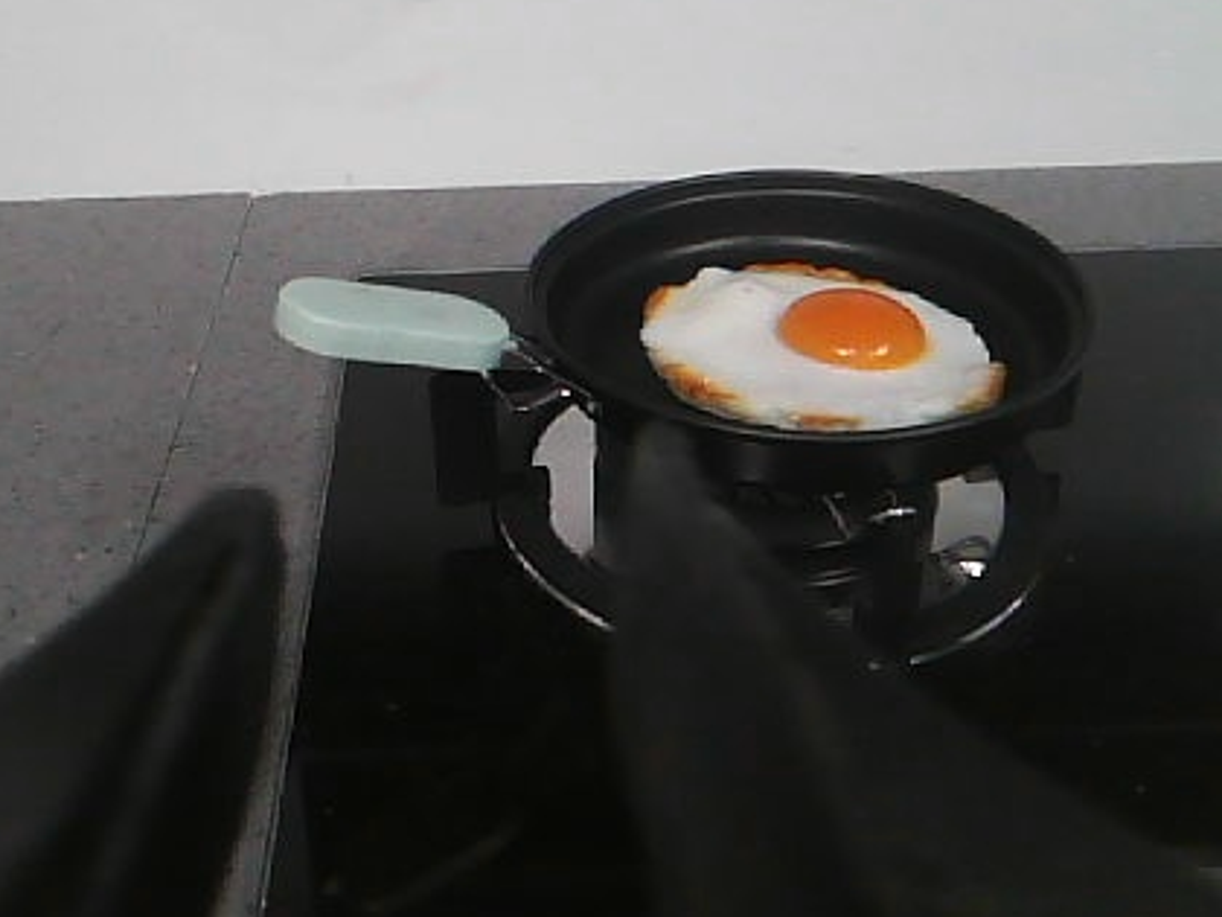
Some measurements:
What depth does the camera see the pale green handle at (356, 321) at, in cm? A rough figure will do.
approx. 37 cm
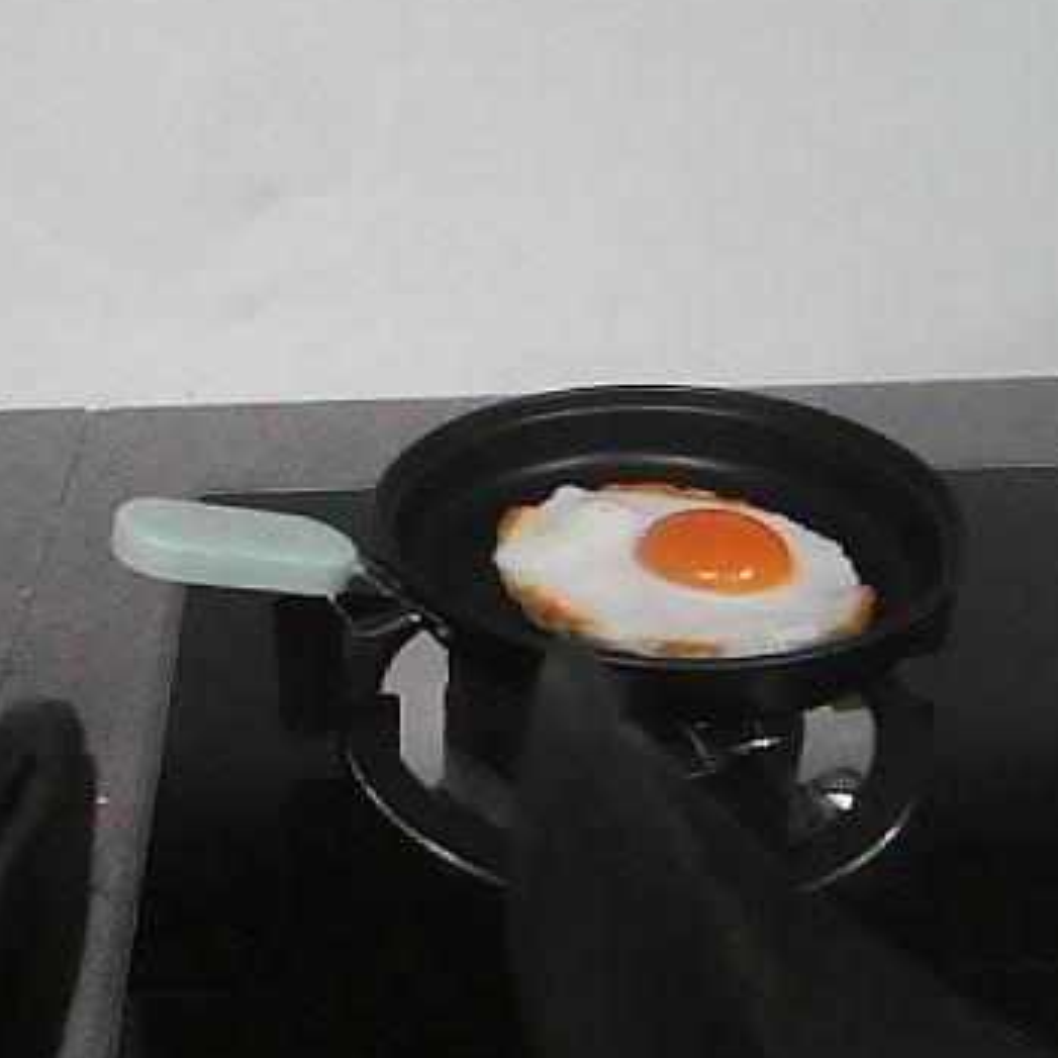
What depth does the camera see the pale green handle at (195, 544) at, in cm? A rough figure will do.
approx. 37 cm
